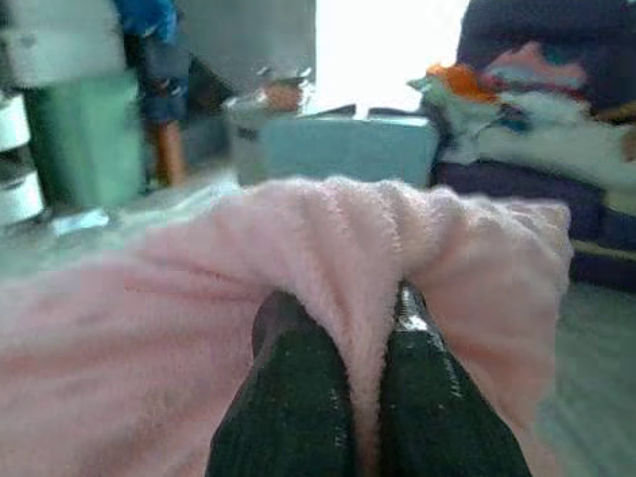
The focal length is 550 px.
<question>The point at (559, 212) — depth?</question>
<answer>Approx. 0.170 meters.</answer>
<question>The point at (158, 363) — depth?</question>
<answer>Approx. 0.111 meters.</answer>
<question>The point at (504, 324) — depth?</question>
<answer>Approx. 0.119 meters.</answer>
